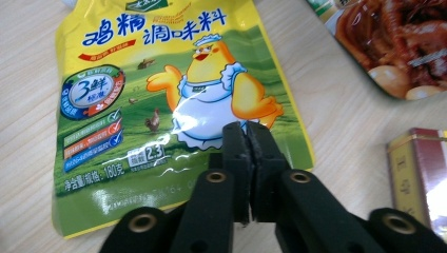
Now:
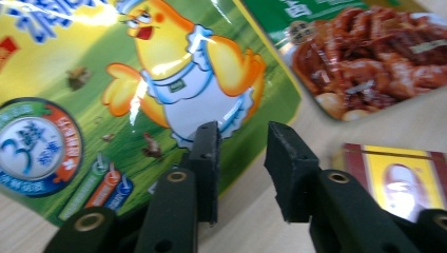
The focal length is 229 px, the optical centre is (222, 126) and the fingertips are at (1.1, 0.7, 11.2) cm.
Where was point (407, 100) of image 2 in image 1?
out of view
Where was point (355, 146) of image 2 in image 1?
[430, 131]
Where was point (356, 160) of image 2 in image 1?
[431, 150]
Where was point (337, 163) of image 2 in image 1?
[399, 153]
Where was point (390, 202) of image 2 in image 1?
out of view
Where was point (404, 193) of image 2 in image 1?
out of view
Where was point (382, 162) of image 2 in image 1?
out of view
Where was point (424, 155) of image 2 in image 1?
out of view
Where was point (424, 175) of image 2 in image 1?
out of view
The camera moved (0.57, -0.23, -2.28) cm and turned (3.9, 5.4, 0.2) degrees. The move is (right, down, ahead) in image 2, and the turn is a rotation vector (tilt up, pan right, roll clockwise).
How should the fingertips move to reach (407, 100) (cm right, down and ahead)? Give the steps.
In image 1: out of view, so can't triangulate
Depth by eye ≈ 17.8 cm
Right of the camera ≈ 14.6 cm
Down from the camera ≈ -2.0 cm
Offset = (right, down, depth) - fingertips = (14.6, -2.0, 17.8) - (1.1, 0.7, 11.2) = (13.5, -2.7, 6.6) cm
Between the fingers? no
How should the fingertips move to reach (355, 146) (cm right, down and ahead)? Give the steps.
In image 1: (430, 131)
Lens distortion: small
Without the rotation = (430, 131) rotated by (-3.9, -5.4, -0.2) degrees = (394, 145)
Shift in x = 394 - 355 = 39 px
Pixels from centre = 394 - 222 = 172 px
Depth = (focal length × move right - pixels from centre × move ahead) / shift = (229 × 0.57 - 172 × (-2.28)) / 39 = (130.53 - (-392.16)) / 39 = 522.69 / 39 = 13.4 cm
Right of the camera = (x - centre x) × depth / focal length = (355 - 222) × 13.4 / 229 = 7.8 cm
Down from the camera = (y - centre y) × depth / focal length = (146 - 126) × 13.4 / 229 = 1.2 cm
Offset = (right, down, depth) - fingertips = (7.8, 1.2, 13.4) - (1.1, 0.7, 11.2) = (6.7, 0.5, 2.2) cm
Between the fingers? no
